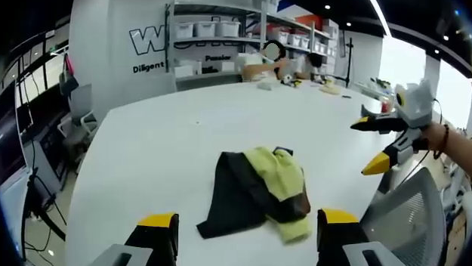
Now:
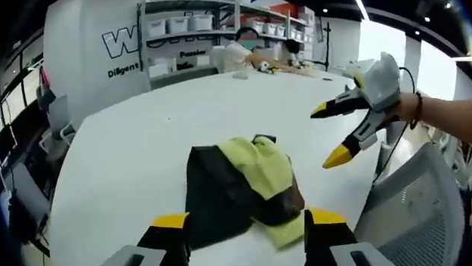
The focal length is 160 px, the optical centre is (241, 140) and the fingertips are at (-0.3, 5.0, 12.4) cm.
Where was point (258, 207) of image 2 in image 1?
[274, 207]
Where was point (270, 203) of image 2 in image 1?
[283, 205]
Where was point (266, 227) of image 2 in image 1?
[277, 223]
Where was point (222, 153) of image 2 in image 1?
[247, 160]
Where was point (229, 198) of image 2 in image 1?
[250, 197]
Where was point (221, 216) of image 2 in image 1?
[241, 211]
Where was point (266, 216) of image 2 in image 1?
[279, 215]
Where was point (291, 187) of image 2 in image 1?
[301, 193]
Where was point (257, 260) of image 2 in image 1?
[267, 250]
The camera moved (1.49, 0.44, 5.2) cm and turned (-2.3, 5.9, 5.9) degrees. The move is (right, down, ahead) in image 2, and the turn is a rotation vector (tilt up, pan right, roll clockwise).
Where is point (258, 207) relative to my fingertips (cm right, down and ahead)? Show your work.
In image 1: (274, 207)
Lens distortion: small
With the camera's turn undone = (274, 207) rotated by (2.3, -5.9, -5.9) degrees = (263, 196)
Disparity in y = 196 - 207 = -11 px
Pixels from centre = 196 - 140 = 56 px
Depth = (focal length * move down - pixels from centre * move ahead) / disparity = (160 * 0.44 - 56 * 5.2) / (-11) = (70.4 - 291.2) / (-11) = -220.8 / (-11) = 20.1 cm
Right of the camera: about 2.3 cm
Down from the camera: about 8.9 cm
Offset = (right, down, depth) - fingertips = (2.3, 8.9, 20.1) - (-0.3, 5.0, 12.4) = (2.6, 3.9, 7.7) cm
Between the fingers? no
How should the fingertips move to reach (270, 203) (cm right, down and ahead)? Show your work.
In image 1: (283, 205)
Lens distortion: too large to triangulate
Depth by eye: about 20.1 cm
Right of the camera: about 3.9 cm
Down from the camera: about 8.5 cm
Offset = (right, down, depth) - fingertips = (3.9, 8.5, 20.1) - (-0.3, 5.0, 12.4) = (4.2, 3.5, 7.7) cm
Between the fingers? no
